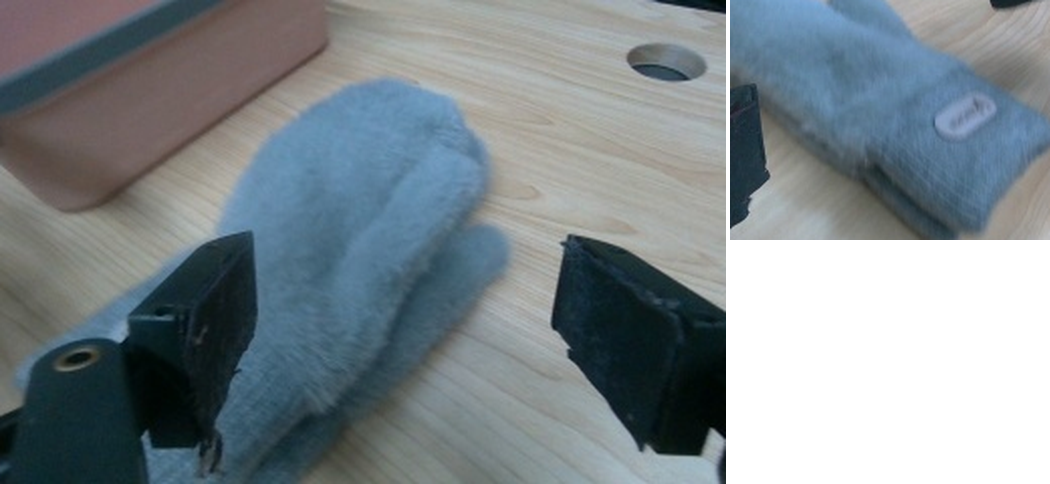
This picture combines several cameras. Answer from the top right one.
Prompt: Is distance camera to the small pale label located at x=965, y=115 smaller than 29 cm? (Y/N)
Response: Y

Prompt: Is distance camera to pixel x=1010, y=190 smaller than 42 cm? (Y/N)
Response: Y

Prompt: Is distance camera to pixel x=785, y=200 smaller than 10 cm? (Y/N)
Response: N

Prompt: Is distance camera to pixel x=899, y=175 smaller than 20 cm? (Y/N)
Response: Y

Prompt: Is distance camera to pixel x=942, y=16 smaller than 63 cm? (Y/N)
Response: Y

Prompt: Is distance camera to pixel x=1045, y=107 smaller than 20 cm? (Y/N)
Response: N

